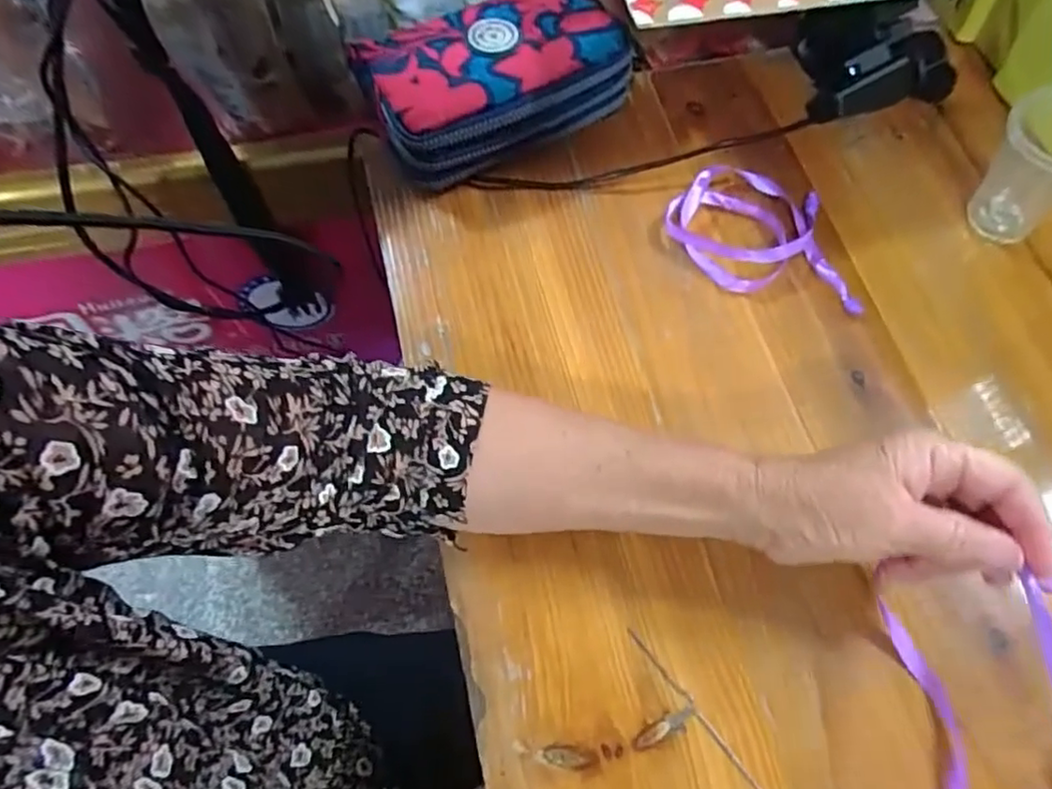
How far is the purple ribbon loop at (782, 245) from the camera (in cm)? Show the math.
Edge pixels: (670, 202), (863, 312)
Real span: about 15.0 cm
Span in the image = sqrt((863 - 670)^2 + (312 - 202)^2) = 222 px
Focal length: about 620 px
Distance from the camera = focal length * real span / span in the image = 620 * 15.0 / 222 = 41.9 cm
